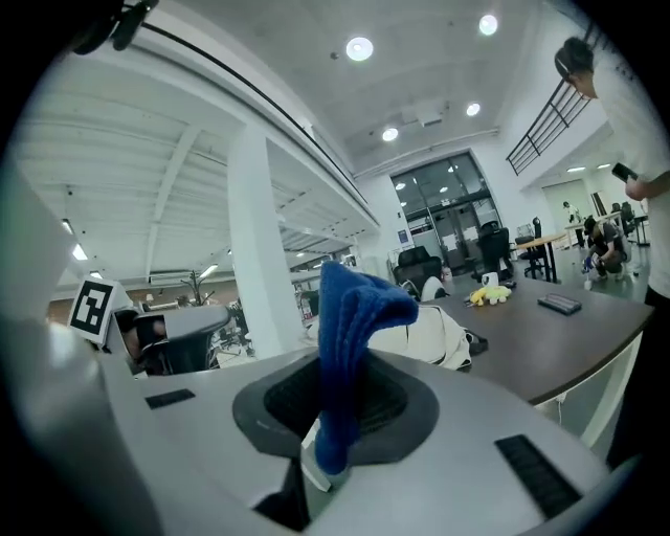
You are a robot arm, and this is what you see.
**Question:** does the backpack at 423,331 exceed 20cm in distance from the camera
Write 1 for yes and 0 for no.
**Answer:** 1

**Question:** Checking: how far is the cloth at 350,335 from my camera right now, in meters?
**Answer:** 0.087m

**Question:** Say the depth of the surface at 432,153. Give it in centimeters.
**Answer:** 455.2cm

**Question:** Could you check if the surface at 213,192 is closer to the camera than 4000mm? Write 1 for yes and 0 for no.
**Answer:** 1

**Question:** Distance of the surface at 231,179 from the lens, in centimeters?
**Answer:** 89.4cm

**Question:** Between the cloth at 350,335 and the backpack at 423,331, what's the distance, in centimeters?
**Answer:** 40.9cm

